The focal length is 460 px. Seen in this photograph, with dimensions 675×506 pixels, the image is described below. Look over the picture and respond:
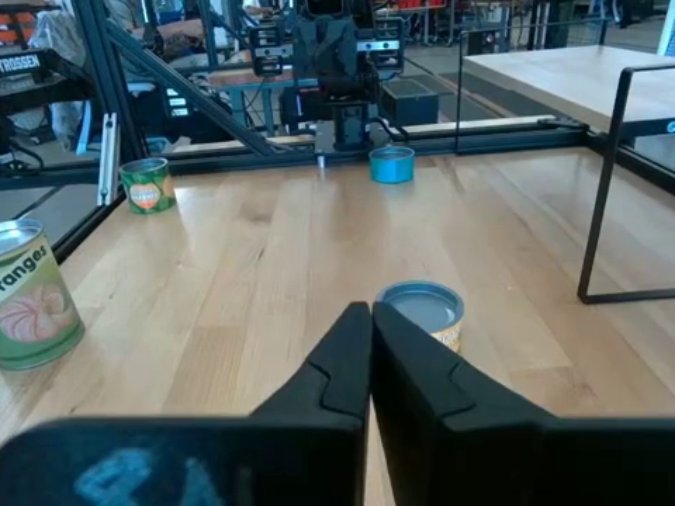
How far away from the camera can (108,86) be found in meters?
0.662

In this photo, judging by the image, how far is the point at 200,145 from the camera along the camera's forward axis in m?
0.820

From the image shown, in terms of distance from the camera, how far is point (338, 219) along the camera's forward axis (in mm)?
550

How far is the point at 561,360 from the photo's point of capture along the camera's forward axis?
0.317m

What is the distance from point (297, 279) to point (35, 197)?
58.0cm

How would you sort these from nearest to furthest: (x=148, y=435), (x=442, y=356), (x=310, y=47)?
(x=148, y=435)
(x=442, y=356)
(x=310, y=47)

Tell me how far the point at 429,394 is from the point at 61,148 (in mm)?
944

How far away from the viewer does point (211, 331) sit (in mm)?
376

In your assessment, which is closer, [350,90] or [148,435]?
[148,435]

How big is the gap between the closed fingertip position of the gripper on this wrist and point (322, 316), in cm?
27.6

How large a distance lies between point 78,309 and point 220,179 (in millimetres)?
346

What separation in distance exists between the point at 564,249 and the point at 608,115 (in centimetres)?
16.7

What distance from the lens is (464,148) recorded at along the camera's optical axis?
0.735 m

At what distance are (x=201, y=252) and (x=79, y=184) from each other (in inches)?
15.82

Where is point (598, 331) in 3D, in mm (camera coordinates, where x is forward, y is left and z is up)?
(340, -195, -58)

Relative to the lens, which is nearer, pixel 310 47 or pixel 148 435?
pixel 148 435

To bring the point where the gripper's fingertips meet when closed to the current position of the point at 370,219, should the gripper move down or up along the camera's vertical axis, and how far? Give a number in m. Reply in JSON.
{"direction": "up", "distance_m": 0.057}

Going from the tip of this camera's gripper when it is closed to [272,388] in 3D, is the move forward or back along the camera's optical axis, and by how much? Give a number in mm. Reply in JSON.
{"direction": "forward", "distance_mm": 205}

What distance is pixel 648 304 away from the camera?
0.364 meters

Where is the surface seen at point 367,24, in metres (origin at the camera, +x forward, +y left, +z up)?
(0.528, -0.035, 0.270)

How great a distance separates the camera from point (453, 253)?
45.8 cm

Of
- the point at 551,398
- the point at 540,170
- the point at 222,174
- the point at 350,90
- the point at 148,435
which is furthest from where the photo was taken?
the point at 222,174

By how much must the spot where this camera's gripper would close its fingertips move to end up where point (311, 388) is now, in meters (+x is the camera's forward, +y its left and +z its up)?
(-0.045, 0.012, -0.002)

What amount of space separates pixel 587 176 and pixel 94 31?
0.709 meters

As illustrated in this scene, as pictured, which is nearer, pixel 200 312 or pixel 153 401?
pixel 153 401

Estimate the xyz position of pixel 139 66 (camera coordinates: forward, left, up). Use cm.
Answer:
(65.8, 29.5, 27.8)

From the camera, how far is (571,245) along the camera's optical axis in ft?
1.490
